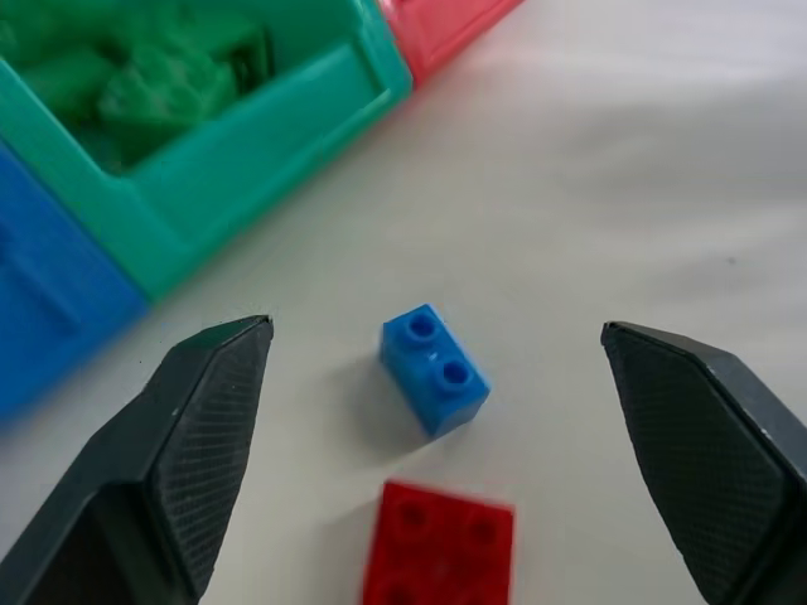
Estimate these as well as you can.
the small blue block at (447, 390) measured length - 3.6 cm
camera range to the small red studded block at (441, 551) - 11.1 cm
the small blue block at (447, 390) distance from lens - 13.6 cm
the green block at (172, 88) distance from viewpoint - 16.3 cm
the small blue block at (447, 390) grip opening - 2.2 cm
